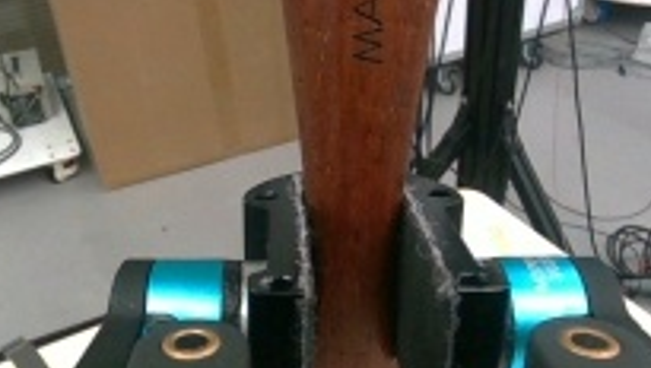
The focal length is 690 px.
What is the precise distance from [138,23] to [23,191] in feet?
2.01

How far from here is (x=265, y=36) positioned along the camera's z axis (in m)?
1.88

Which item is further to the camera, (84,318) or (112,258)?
(112,258)

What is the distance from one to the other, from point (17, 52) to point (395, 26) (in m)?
2.45

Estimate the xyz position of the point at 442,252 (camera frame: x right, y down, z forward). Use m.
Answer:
(0.014, 0.008, 0.083)

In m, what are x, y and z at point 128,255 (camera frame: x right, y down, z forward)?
(-0.484, 0.175, 1.655)

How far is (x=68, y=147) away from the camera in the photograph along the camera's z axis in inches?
77.22

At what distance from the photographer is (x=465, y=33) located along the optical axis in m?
1.40

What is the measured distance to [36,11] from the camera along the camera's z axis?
2.25m

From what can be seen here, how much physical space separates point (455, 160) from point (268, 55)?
2.202 ft

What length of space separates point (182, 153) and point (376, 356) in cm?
189.1

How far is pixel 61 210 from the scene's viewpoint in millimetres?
1826

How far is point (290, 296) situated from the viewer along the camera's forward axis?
75 millimetres

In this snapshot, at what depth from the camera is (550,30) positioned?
240.2cm

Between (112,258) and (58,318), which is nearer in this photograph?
(58,318)

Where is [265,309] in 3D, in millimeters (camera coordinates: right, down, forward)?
(-7, 14, 75)

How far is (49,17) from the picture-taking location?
227.2cm

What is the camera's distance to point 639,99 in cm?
218.9

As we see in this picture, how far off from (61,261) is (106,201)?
0.839 feet

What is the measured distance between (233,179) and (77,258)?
0.47 m
